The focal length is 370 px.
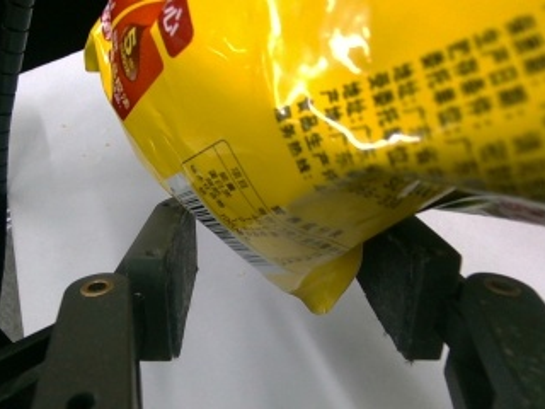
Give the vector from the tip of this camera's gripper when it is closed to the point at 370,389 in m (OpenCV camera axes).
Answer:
(0.035, 0.062, 0.027)

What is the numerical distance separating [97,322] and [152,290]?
0.050ft

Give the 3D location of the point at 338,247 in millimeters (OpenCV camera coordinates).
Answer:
(11, 8, 67)

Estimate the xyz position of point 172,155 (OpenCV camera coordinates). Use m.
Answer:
(-0.017, -0.008, 0.060)

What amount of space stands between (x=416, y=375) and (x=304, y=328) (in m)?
0.04

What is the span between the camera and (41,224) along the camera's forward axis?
0.20 m

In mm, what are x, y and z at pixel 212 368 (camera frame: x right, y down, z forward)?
(-25, 67, 148)

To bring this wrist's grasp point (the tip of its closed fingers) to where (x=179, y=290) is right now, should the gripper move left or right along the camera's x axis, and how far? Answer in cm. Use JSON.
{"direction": "left", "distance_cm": 2.2}

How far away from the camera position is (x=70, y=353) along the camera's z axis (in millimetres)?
52

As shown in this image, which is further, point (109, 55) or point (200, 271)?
point (200, 271)

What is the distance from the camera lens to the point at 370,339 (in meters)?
0.15

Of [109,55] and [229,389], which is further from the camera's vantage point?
[229,389]

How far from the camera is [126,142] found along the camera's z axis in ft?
0.76

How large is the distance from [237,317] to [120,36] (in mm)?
127

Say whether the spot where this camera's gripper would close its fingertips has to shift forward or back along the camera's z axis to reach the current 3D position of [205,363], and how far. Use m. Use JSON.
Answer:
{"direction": "forward", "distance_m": 0.037}

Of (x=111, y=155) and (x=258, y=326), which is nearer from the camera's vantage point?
(x=258, y=326)

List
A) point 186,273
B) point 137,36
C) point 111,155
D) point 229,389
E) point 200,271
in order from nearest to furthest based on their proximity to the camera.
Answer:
point 137,36
point 186,273
point 229,389
point 200,271
point 111,155

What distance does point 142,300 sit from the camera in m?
0.07

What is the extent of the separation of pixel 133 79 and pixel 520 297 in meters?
0.08

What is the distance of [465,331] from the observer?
70 mm

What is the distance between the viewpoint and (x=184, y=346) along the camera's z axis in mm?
154

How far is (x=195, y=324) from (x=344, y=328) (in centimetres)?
6.4

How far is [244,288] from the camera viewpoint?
0.17 meters

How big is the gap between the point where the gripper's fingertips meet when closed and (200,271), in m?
0.07

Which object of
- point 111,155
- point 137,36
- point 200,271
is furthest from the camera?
point 111,155

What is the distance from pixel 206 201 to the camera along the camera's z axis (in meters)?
0.06
